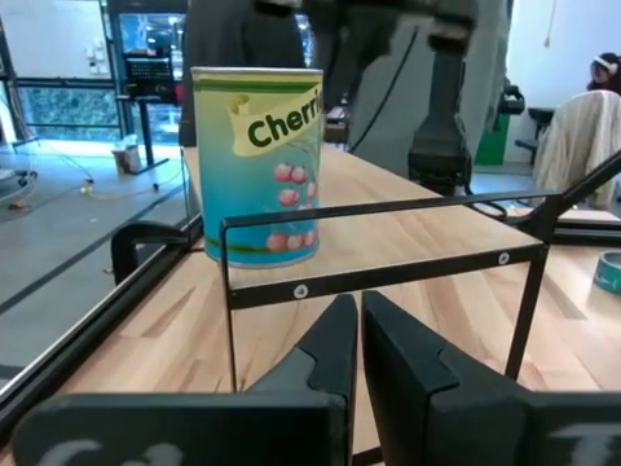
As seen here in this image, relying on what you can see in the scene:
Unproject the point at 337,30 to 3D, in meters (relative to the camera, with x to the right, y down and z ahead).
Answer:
(0.020, -0.150, 0.311)

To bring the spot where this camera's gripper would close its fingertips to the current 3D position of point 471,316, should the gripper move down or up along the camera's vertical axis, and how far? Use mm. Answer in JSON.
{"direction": "down", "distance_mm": 70}

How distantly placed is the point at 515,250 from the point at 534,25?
4.246 m

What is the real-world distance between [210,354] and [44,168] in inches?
178.87

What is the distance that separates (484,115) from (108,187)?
3843mm

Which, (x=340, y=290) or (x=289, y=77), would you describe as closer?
(x=289, y=77)

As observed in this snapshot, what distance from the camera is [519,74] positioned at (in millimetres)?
3750

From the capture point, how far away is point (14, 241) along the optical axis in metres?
2.678

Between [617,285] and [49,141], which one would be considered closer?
[617,285]

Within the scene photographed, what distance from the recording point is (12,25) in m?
3.930

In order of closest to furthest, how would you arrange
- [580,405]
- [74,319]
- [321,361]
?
[580,405], [321,361], [74,319]

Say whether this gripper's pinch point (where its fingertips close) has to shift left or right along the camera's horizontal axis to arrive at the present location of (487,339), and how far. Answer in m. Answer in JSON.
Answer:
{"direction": "right", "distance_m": 0.163}

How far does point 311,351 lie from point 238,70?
0.507 feet

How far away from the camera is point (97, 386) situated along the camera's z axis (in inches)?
13.54

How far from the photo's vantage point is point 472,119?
598 mm

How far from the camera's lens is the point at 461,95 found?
59.2 centimetres

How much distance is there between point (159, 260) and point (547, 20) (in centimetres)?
424.4

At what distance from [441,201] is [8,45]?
5.097m

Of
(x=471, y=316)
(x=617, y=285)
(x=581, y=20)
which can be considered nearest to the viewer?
(x=471, y=316)

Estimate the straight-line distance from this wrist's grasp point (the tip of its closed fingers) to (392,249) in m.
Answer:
0.148

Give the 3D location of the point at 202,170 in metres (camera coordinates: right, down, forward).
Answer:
(-0.056, -0.033, 0.219)

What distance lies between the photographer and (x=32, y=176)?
3.719 metres

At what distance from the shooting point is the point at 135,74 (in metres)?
3.768

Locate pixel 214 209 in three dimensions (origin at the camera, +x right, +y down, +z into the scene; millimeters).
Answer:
(-50, -12, 218)

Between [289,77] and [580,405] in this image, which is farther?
[289,77]

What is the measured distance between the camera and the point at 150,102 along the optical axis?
12.396ft

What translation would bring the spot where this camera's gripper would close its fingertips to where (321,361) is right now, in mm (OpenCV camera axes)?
(-10, 1, -42)
